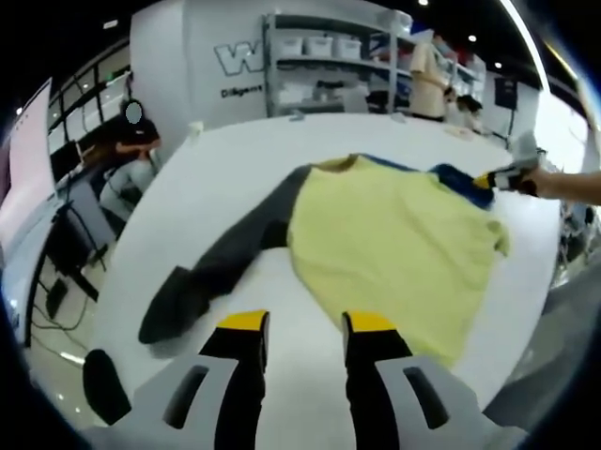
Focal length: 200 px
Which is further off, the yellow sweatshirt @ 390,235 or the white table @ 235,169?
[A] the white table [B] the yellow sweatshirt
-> A
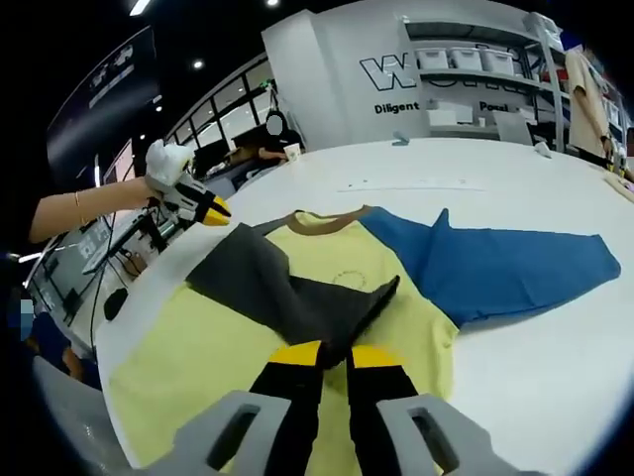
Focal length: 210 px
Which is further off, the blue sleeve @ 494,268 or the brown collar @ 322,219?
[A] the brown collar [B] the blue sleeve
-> A
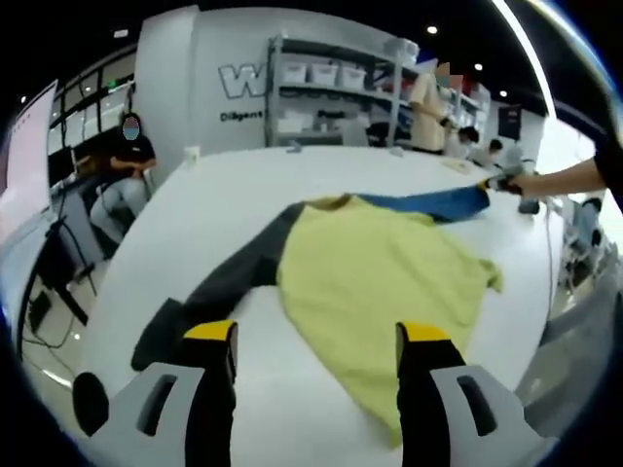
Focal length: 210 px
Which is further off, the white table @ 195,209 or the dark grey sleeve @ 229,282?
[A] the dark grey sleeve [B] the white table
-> B
